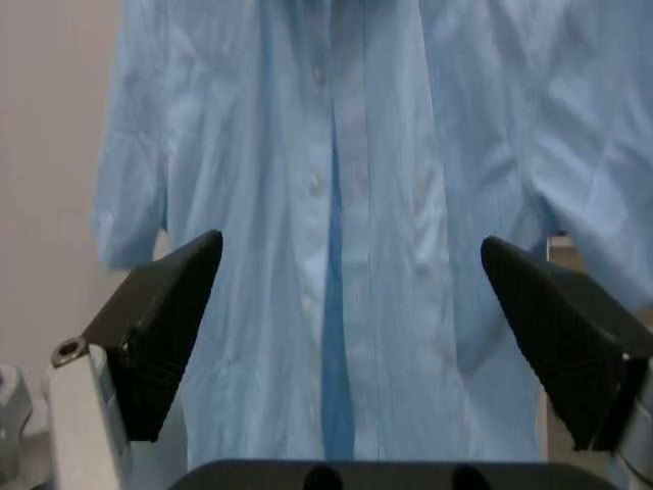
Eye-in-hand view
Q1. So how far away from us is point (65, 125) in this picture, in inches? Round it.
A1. 20 in

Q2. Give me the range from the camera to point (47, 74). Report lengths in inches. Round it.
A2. 19 in

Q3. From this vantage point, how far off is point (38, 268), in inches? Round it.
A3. 19 in

